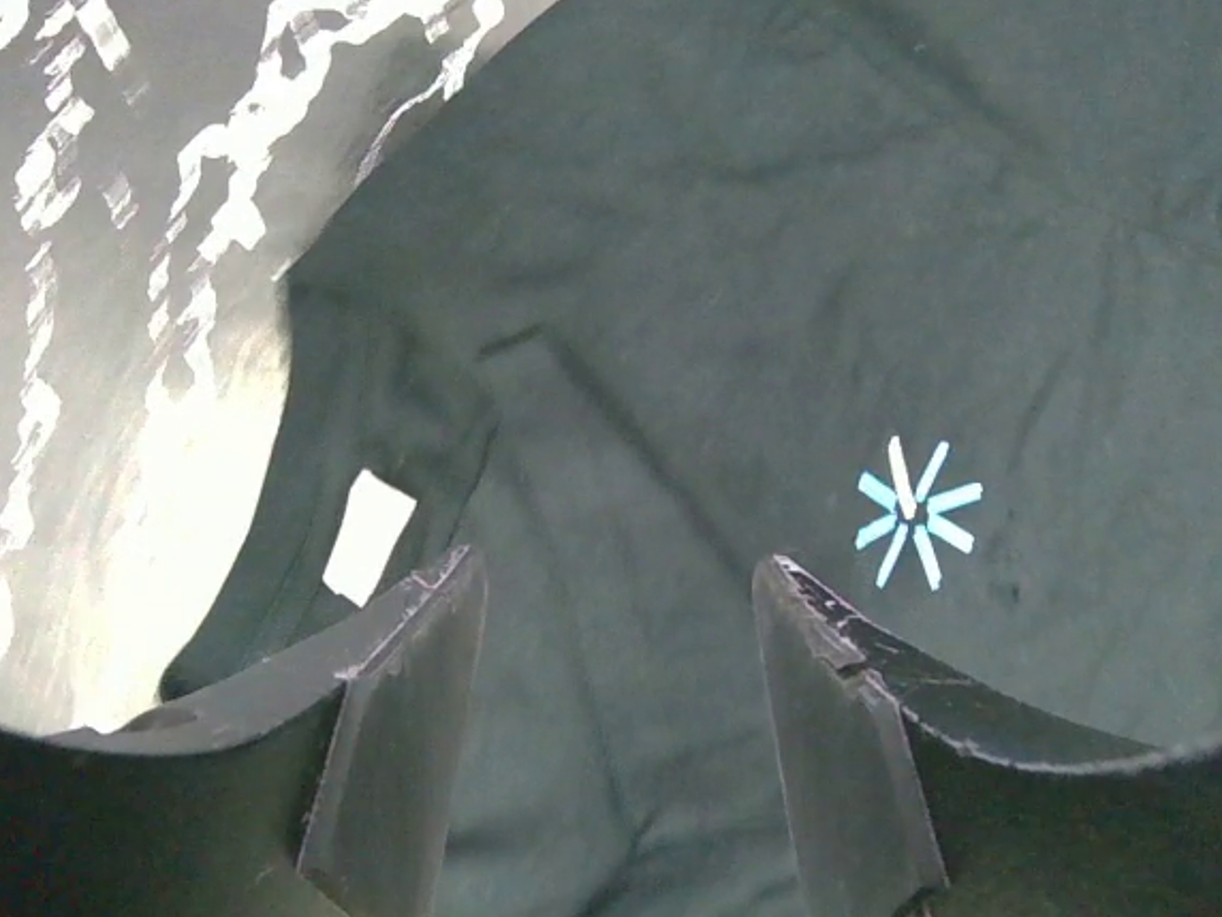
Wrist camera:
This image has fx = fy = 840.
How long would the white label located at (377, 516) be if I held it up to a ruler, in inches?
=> 1.6 in
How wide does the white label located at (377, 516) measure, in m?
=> 0.019 m
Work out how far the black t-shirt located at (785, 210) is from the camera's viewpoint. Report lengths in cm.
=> 27.9 cm
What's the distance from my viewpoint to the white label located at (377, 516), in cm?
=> 27.5 cm
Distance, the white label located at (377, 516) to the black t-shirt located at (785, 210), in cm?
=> 17.0 cm
